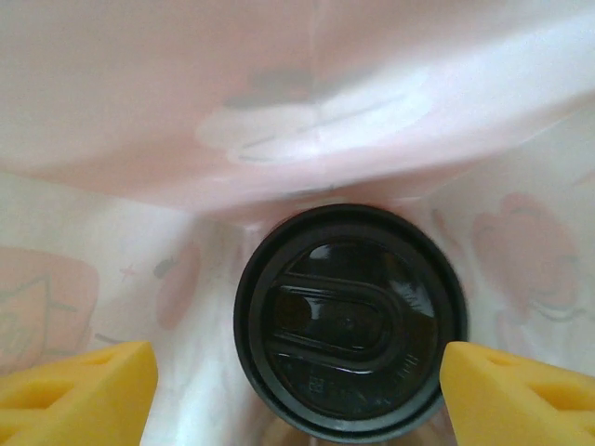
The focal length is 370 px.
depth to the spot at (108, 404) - 72 millimetres
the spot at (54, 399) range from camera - 71 millimetres
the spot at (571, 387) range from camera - 69 millimetres
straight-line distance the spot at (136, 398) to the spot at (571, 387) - 91 millimetres
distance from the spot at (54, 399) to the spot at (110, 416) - 11 millimetres
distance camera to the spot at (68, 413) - 60 millimetres
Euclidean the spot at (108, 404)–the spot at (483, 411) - 76 millimetres
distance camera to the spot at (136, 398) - 84 millimetres
